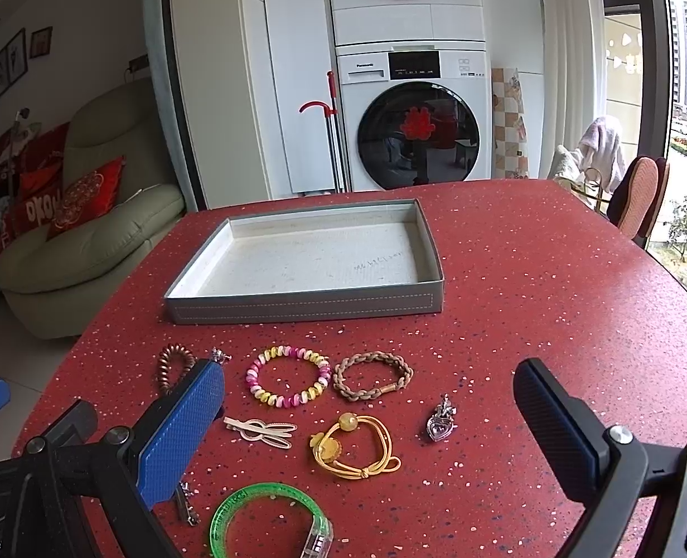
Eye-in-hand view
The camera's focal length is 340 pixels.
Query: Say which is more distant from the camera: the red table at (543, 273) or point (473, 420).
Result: the red table at (543, 273)
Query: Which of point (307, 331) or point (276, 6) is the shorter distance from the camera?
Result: point (307, 331)
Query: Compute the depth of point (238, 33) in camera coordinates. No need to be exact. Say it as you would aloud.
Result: eighty-four centimetres
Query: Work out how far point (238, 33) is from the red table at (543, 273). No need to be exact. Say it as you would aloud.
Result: one hundred eight centimetres
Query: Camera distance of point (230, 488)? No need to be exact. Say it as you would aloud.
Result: nineteen centimetres
